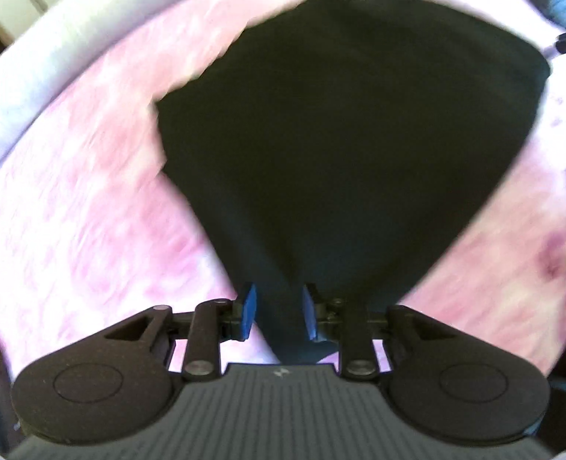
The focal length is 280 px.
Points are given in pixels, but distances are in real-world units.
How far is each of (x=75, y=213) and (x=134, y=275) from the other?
13.5 centimetres

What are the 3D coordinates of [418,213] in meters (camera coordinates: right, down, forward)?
(0.104, -0.013, 0.194)

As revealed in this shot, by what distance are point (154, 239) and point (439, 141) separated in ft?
0.883

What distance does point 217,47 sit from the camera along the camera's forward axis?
0.974 feet

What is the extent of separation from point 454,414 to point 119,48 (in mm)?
589

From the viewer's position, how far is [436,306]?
17.4cm

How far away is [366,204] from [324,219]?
3.5cm

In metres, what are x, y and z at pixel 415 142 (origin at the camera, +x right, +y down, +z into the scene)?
(0.113, -0.075, 0.210)

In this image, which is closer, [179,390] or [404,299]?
[179,390]

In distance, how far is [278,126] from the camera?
235 mm

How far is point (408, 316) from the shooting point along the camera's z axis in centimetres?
8.5

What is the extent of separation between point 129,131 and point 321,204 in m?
0.247

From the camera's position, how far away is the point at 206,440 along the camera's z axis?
41 mm

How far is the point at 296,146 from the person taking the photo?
226 mm

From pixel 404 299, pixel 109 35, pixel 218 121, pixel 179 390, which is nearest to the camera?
pixel 179 390

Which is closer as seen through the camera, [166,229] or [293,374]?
[293,374]

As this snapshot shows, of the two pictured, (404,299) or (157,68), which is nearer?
(404,299)

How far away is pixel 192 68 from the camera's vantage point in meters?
0.291

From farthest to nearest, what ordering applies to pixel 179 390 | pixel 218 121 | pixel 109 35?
1. pixel 109 35
2. pixel 218 121
3. pixel 179 390

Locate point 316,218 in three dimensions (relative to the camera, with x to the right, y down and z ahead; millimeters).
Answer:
(25, -9, 207)

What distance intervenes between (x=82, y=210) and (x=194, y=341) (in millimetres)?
287

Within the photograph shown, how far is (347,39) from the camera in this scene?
0.254m

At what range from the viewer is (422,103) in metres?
0.219
